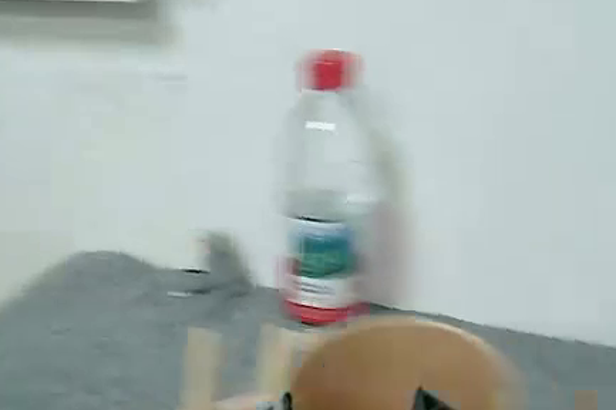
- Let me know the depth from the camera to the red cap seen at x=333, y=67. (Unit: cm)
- 39.4 cm
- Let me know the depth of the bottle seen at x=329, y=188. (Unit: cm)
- 42.9 cm
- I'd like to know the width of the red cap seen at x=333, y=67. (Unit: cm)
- 3.0 cm
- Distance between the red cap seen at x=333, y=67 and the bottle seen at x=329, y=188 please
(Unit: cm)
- 7.6 cm
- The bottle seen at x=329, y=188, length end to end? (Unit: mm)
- 189 mm
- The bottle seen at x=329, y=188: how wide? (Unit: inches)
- 2.4 in
